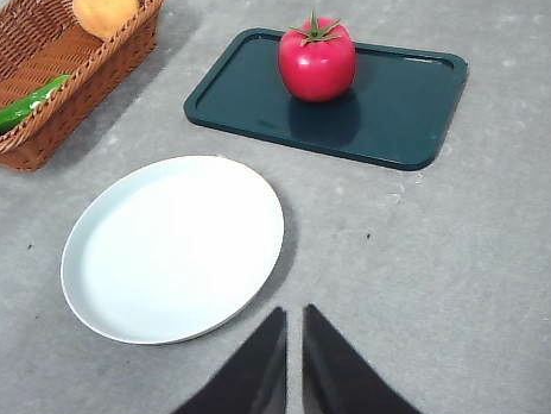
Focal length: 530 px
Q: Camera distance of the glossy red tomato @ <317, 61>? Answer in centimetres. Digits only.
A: 49.8
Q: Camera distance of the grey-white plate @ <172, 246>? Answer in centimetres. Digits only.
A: 45.3
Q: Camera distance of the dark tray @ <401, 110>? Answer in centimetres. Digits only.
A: 52.2
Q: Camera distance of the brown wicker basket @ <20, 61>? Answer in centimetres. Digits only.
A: 65.1
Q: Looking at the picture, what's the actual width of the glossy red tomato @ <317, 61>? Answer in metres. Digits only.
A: 0.076
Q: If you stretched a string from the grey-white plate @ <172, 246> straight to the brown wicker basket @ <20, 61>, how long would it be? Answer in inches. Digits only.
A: 14.4
